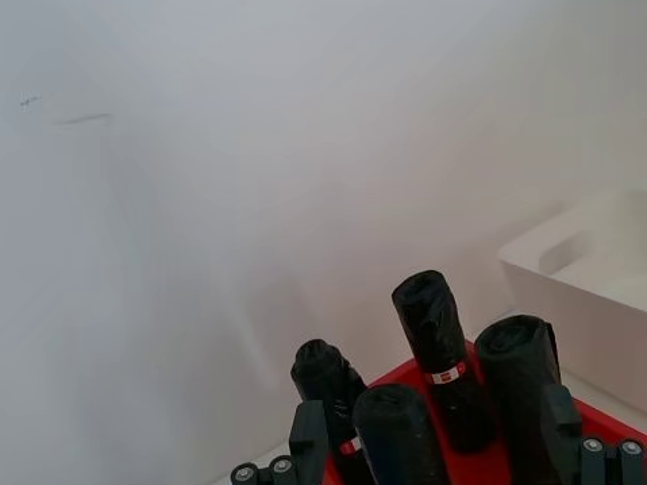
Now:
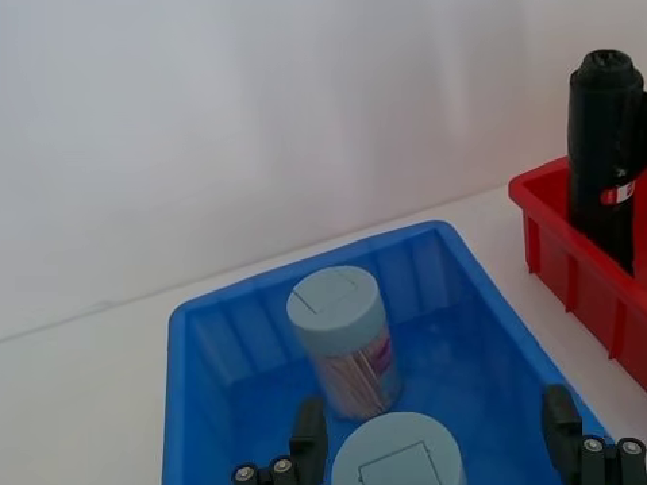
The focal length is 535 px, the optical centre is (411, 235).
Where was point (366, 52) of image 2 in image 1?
[170, 349]
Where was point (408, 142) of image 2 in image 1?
[226, 407]
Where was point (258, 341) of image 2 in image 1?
out of view
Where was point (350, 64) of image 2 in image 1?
[157, 361]
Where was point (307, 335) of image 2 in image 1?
out of view
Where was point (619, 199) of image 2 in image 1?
[357, 448]
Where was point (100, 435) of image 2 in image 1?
out of view
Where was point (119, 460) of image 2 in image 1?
out of view
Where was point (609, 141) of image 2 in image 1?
[329, 410]
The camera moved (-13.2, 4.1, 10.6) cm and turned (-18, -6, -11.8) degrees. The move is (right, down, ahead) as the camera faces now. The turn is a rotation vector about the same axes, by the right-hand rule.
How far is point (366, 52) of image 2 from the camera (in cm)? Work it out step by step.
Match in image 1: (170, 349)
Lens distortion: small
With the camera's turn undone = (170, 349) rotated by (18, 6, 11.8) degrees = (235, 135)
Shift in x = 235 - 366 = -131 px
Pixels from centre = 235 - 411 = -176 px
Depth = (focal length × move right - pixels from centre × move ahead) / shift = (535 × (-13.2) - (-176) × 10.6) / (-131) = (-7062 - (-1865.6)) / (-131) = -5196.4 / (-131) = 39.7 cm
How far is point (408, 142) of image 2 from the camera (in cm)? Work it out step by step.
Match in image 1: (226, 407)
Lens distortion: small
With the camera's turn undone = (226, 407) rotated by (18, 6, 11.8) degrees = (280, 199)
Shift in x = 280 - 408 = -128 px
Pixels from centre = 280 - 411 = -131 px
Depth = (focal length × move right - pixels from centre × move ahead) / shift = (535 × (-13.2) - (-131) × 10.6) / (-128) = (-7062 - (-1388.6)) / (-128) = -5673.4 / (-128) = 44.3 cm
